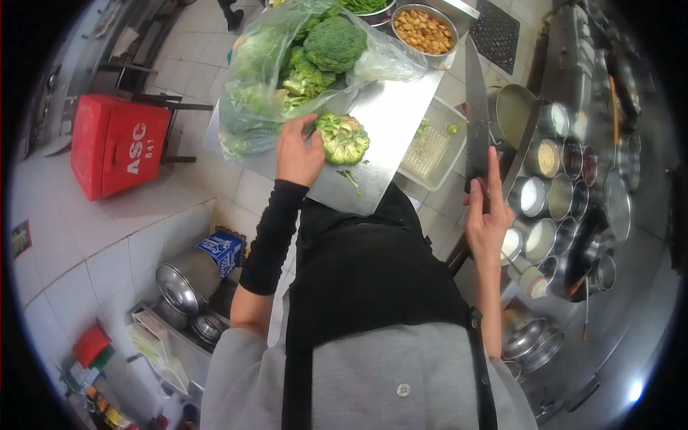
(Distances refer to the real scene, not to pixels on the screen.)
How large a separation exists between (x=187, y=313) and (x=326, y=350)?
142.2cm

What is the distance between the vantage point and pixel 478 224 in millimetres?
285

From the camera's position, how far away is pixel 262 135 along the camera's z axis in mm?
400

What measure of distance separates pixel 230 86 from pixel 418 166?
0.93 m

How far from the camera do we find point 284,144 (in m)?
0.32

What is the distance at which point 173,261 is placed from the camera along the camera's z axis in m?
1.11

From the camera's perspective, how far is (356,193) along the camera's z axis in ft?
1.79

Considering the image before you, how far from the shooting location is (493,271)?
29.8cm

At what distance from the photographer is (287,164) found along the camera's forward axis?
317 mm

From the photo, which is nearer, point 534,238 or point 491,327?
point 491,327

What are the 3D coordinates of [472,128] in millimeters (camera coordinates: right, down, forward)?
(175, -133, 262)

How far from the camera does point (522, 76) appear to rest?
3.712ft

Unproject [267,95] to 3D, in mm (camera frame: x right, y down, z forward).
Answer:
(-138, -208, 306)

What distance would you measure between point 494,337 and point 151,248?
163.4 cm

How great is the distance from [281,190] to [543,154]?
2.533ft

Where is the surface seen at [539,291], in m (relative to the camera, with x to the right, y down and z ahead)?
(0.526, 0.197, 0.421)

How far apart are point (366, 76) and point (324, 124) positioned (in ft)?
0.47

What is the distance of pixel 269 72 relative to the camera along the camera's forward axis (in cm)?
28.7

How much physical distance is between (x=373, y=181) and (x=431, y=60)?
367 millimetres
